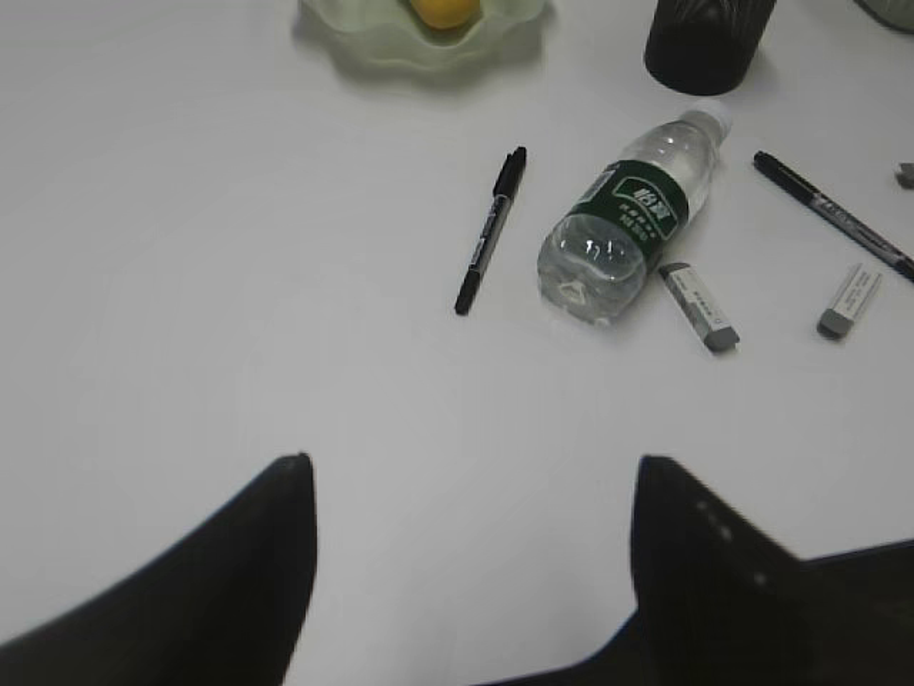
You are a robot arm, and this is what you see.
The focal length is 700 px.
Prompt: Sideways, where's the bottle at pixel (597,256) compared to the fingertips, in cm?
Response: Seen from the wrist camera, the bottle at pixel (597,256) is offset from the fingertips by 7.1 centimeters to the right.

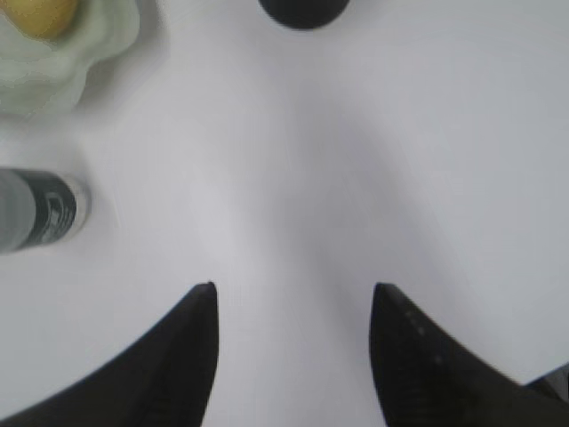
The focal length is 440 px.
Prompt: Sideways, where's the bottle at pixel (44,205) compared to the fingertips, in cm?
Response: Seen from the wrist camera, the bottle at pixel (44,205) is offset from the fingertips by 15.3 centimeters to the left.

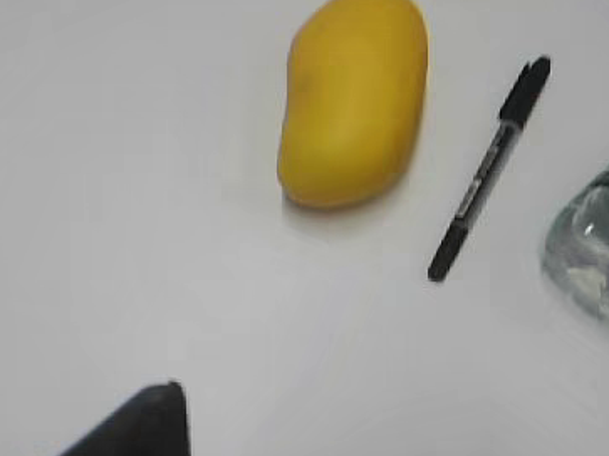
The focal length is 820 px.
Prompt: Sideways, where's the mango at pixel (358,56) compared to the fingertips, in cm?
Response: Seen from the wrist camera, the mango at pixel (358,56) is offset from the fingertips by 1.5 centimeters to the left.

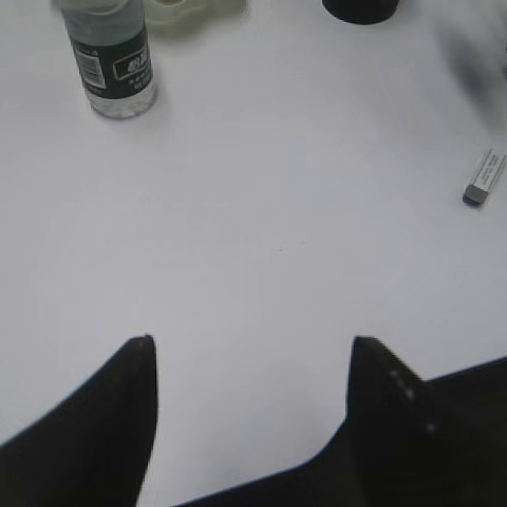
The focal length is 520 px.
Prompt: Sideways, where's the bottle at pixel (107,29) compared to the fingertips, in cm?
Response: Seen from the wrist camera, the bottle at pixel (107,29) is offset from the fingertips by 9.7 centimeters to the left.

